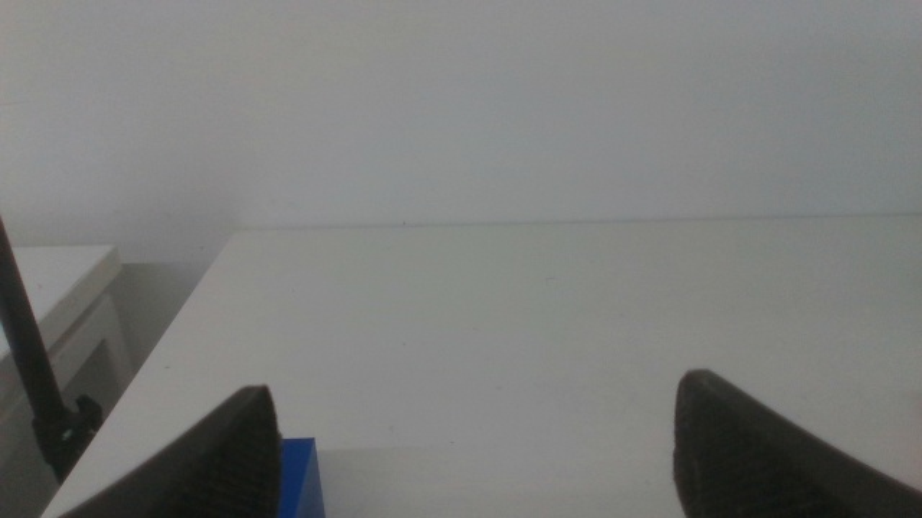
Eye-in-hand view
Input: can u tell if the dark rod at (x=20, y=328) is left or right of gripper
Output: left
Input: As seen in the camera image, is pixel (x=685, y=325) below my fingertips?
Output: no
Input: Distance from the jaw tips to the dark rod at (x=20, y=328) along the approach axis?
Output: 27.6 centimeters
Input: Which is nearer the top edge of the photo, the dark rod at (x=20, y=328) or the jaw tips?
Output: the dark rod at (x=20, y=328)
